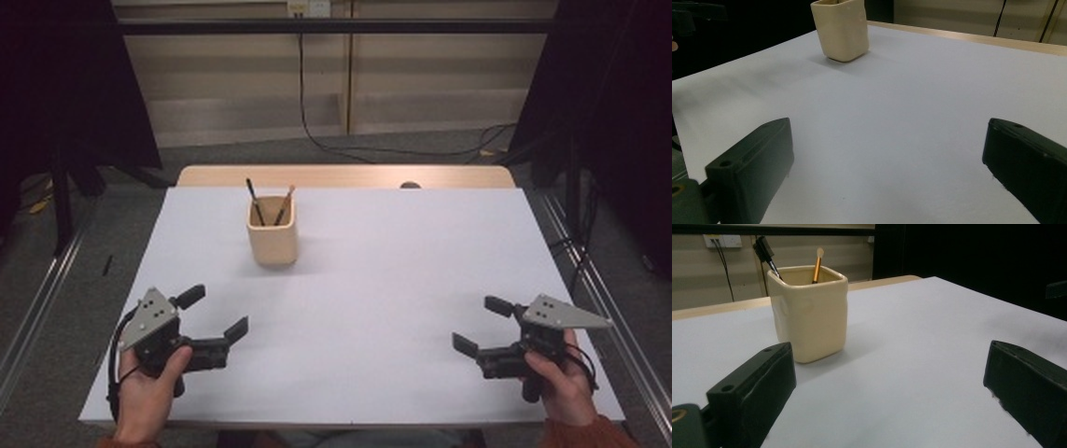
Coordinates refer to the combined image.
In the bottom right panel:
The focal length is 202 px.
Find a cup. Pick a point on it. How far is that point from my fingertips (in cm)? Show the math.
Where the fingertips would meet: pixel (888, 347), depth ≈ 11.2 cm
Cup: pixel (808, 313), depth ≈ 23.1 cm
Ahead = object depth - fingertip depth = 23.1 - 11.2 = 11.9 cm
Right of the fingertips ≈ -8.0 cm
Down from the fingertips ≈ -3.2 cm
Distance = sqrt(ahead^2 + right^2 + down^2) = sqrt(11.9^2 + (-8.0)^2 + (-3.2)^2) = 14.7 cm
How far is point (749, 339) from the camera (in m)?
0.31
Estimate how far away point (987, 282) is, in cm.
104.6
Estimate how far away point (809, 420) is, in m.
0.20
